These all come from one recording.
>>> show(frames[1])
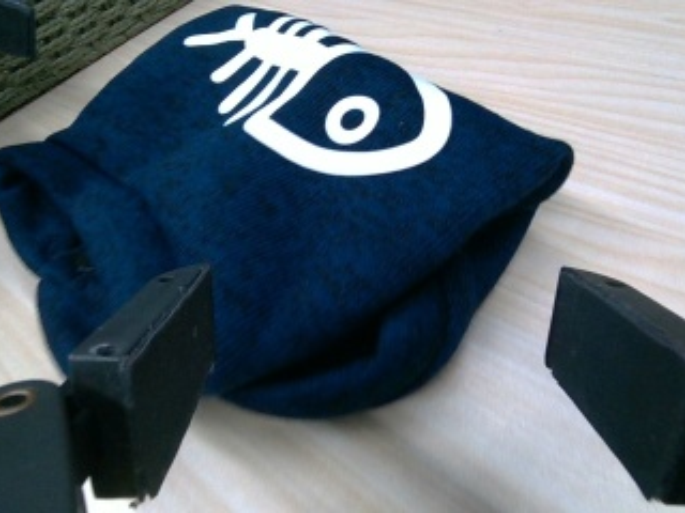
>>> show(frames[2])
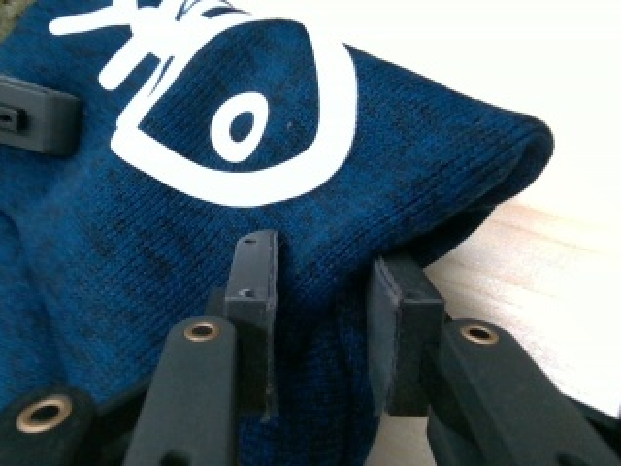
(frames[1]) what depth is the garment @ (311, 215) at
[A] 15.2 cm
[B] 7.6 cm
[A]
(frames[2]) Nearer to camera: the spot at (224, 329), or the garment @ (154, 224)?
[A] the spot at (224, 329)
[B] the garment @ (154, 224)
[A]
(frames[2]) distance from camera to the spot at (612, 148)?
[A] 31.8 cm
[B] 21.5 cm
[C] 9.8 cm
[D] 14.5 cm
[D]
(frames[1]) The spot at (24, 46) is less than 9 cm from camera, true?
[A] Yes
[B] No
[B]
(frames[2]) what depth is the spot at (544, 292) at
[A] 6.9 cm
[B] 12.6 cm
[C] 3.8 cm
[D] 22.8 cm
[B]
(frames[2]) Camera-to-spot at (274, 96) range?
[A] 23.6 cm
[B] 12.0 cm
[B]
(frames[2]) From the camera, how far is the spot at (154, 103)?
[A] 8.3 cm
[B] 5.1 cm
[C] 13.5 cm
[C]
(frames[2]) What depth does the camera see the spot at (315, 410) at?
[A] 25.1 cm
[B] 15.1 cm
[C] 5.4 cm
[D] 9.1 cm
[D]
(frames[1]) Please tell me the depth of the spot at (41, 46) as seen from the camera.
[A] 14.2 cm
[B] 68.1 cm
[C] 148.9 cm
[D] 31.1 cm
[D]
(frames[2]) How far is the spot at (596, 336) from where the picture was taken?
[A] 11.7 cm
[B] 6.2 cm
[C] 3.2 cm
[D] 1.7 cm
[A]
